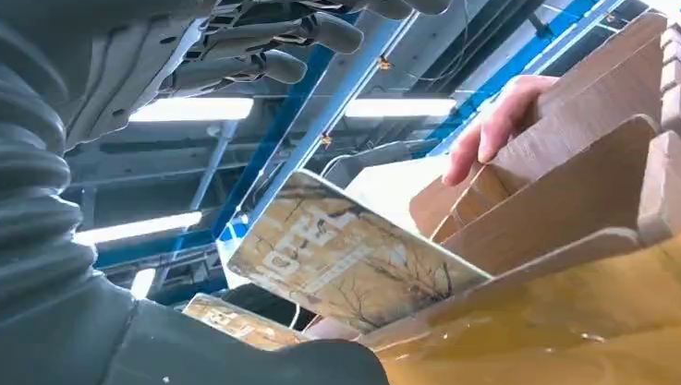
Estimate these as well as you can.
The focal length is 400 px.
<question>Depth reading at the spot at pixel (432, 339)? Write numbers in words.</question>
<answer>nine centimetres</answer>
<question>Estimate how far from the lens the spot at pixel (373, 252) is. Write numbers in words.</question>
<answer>nine centimetres</answer>
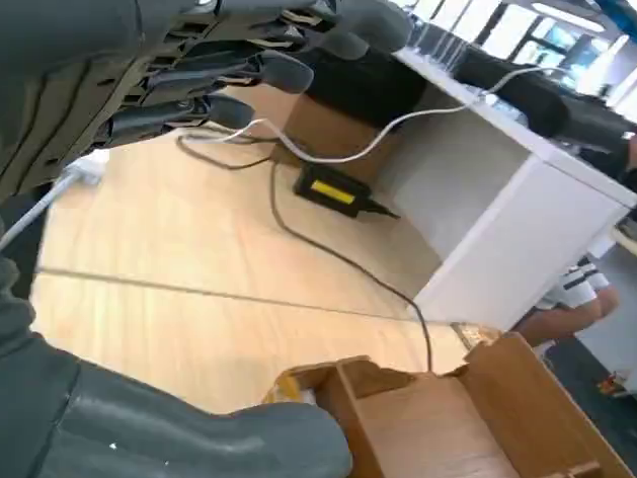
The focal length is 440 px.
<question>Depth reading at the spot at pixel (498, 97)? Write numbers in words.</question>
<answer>fifty-three centimetres</answer>
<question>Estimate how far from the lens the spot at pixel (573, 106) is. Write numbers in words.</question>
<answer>forty-seven centimetres</answer>
